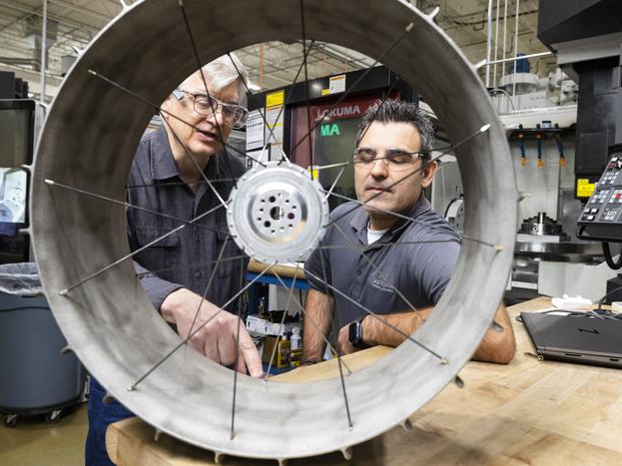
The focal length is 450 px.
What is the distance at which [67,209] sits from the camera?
0.50m

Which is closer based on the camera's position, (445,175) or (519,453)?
(519,453)

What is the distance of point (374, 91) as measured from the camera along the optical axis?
1.96 metres

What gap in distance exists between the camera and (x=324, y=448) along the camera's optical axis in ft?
1.35

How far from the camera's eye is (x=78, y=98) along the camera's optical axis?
465mm

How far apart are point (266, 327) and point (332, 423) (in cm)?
176

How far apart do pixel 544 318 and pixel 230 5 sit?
3.19 feet

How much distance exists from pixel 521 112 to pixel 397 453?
2.45m

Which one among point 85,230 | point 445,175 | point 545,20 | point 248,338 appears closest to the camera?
point 85,230

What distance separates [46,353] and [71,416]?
402mm

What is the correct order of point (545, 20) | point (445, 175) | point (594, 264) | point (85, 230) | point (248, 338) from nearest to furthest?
point (85, 230) → point (248, 338) → point (545, 20) → point (594, 264) → point (445, 175)

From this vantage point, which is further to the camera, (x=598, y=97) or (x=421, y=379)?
(x=598, y=97)

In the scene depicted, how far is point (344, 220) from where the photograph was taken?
1387mm

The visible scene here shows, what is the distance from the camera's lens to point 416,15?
1.29ft

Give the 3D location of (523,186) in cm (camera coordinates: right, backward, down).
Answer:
(124, -263, -27)

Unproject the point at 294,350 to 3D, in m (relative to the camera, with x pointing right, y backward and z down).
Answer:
(-0.08, -2.18, 0.56)

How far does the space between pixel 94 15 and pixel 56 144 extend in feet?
21.5

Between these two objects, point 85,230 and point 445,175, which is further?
point 445,175

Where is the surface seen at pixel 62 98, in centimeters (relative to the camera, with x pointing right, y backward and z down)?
(-24, -45, -13)

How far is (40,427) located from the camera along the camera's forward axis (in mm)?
2118

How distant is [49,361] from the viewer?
2046 mm

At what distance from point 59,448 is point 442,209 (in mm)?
2088

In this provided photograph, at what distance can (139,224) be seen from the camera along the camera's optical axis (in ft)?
3.33
